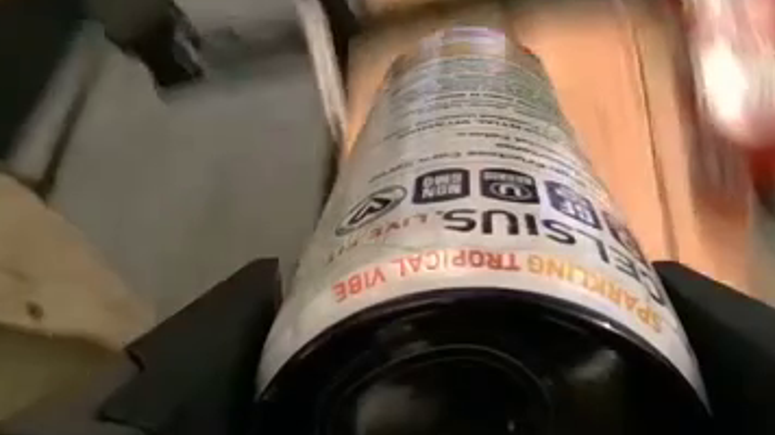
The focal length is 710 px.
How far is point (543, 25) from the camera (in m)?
0.791
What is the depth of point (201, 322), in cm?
8.0
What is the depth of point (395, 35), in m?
0.857
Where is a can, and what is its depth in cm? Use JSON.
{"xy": [480, 420], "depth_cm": 7.6}
